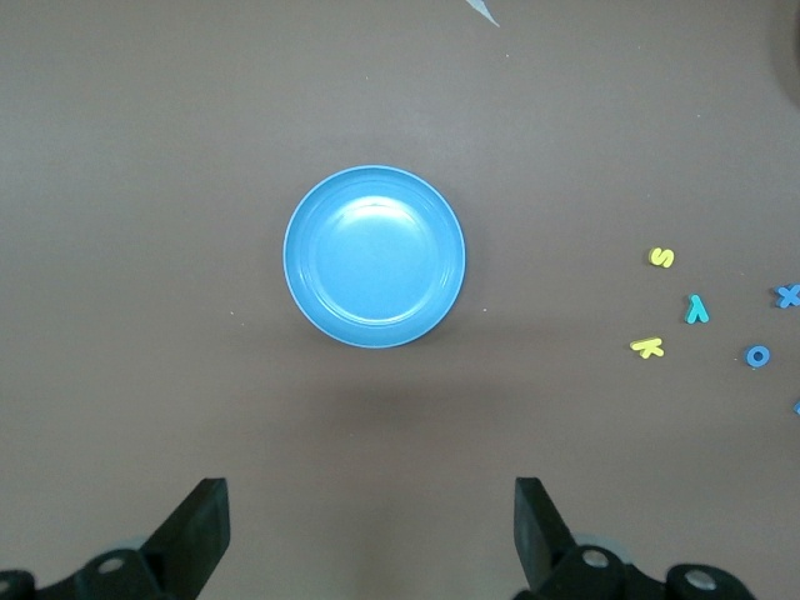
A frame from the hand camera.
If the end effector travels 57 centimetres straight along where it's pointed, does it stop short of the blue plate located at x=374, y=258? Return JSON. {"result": false}
